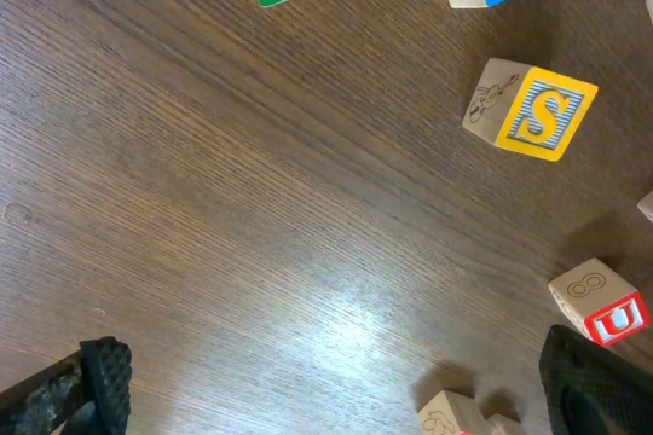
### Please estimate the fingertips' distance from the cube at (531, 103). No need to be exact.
12 centimetres.

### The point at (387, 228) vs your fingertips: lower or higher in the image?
Higher.

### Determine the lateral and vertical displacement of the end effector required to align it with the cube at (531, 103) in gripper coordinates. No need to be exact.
Right 8 centimetres; up 5 centimetres.

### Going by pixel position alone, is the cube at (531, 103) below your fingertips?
No.

